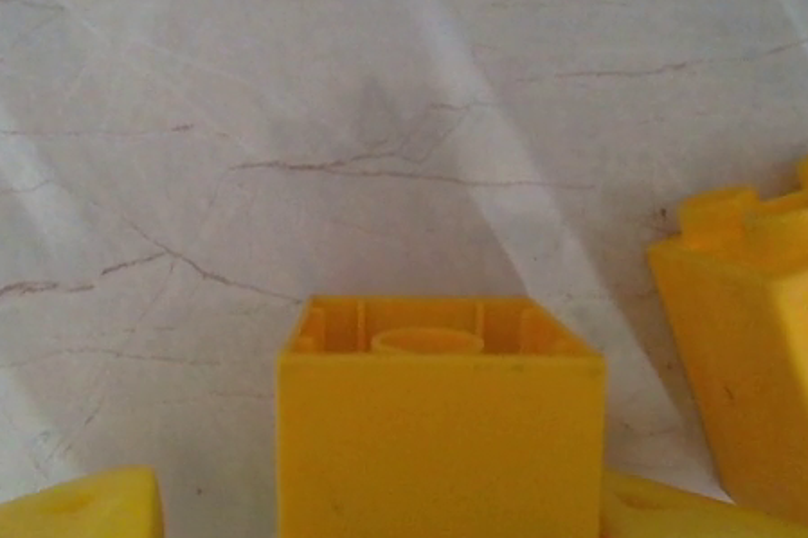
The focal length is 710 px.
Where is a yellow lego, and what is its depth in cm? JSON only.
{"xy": [441, 421], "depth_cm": 6.4}
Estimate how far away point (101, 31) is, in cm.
9.7
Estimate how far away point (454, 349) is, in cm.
7.6
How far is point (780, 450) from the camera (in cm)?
7.8
